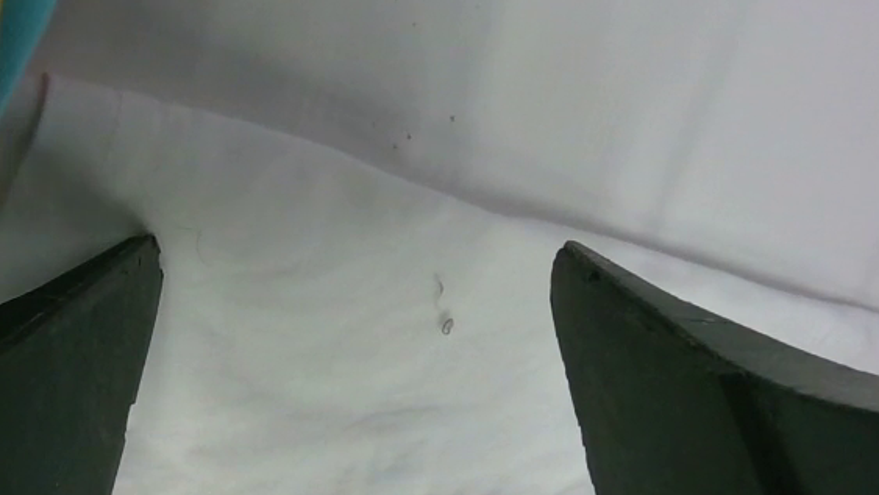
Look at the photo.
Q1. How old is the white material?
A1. Can't tell from the photo.

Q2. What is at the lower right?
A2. It is a dark, thick gripper finger reaching in from the edge.

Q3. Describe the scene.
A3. Two dark gripper fingers reach in from the left and right over a pale, slightly wrinkled white surface that looks like cloth. A fold or edge runs diagonally across it, with a few tiny dark specks and small marks. A bit of something blue-green shows in the top left corner.

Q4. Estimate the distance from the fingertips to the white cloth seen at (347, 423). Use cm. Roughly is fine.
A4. It measures 7 centimetres.

